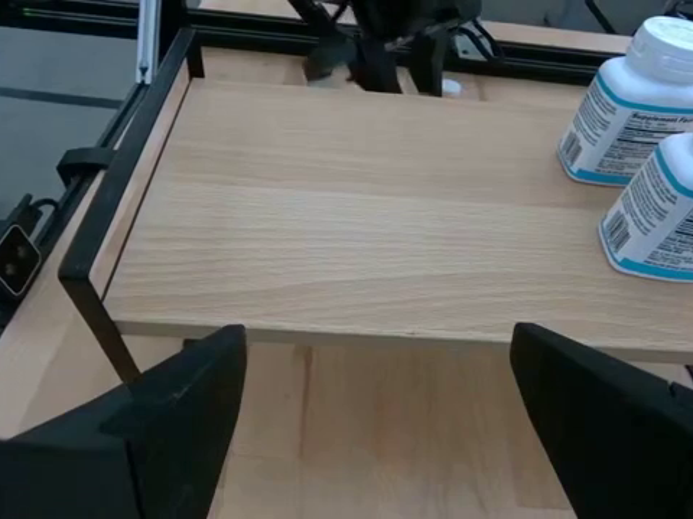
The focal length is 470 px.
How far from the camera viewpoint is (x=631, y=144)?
0.836 feet

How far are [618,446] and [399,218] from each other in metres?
0.179

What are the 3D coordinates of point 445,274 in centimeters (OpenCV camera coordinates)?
(4.6, 0.7, 22.2)

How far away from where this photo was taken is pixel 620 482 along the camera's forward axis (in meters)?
0.073

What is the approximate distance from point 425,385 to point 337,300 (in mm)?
167

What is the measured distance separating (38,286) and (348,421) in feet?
0.875

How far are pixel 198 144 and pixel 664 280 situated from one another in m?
0.256

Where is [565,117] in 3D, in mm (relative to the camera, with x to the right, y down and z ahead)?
(149, -97, 323)

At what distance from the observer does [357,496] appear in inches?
11.40

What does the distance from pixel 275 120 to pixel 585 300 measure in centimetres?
20.0

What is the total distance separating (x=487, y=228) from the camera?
245 mm

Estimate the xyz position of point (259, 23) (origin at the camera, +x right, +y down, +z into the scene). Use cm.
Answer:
(-12.4, -33.2, 65.2)

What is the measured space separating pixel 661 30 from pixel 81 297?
28.6 cm

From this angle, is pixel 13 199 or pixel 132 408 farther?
pixel 13 199

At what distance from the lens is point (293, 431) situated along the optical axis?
310 mm

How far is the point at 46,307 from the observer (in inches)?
13.79

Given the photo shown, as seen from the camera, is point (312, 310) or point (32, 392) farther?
point (32, 392)

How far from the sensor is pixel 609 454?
0.075 metres

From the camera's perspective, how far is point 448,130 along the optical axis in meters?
0.300

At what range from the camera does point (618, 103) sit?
0.241 m

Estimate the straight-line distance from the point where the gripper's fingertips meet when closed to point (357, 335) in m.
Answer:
0.088

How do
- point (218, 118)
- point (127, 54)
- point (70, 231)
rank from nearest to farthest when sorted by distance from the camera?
1. point (218, 118)
2. point (70, 231)
3. point (127, 54)

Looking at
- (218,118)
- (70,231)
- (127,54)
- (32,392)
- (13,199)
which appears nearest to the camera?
(218,118)

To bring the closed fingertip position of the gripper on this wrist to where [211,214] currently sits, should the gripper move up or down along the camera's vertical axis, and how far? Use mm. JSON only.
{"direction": "up", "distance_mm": 42}

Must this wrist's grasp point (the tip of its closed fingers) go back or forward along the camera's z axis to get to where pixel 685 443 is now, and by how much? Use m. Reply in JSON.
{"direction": "back", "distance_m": 0.048}

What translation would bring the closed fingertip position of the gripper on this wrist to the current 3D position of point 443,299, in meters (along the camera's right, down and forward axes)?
(0.037, -0.001, 0.103)

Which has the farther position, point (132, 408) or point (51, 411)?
point (51, 411)
